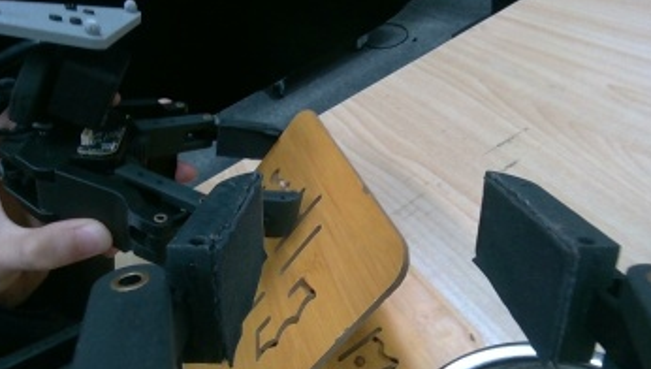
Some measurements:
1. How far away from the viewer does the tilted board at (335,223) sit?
18.6 cm
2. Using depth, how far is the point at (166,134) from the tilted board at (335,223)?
11.6 cm
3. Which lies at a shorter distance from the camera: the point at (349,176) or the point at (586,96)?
the point at (349,176)
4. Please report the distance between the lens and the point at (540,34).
38.4 cm
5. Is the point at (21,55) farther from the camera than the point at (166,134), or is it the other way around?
the point at (166,134)
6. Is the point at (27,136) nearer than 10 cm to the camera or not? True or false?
false
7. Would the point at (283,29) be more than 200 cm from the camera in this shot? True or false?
false
